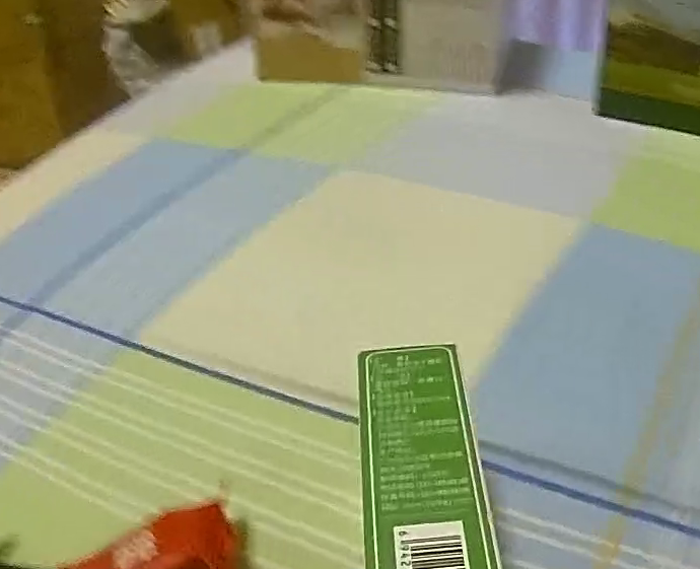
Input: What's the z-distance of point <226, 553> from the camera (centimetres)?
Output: 20.2 cm
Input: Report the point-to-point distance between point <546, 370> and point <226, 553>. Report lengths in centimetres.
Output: 14.6 cm
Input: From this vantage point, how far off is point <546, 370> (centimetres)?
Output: 28.7 cm
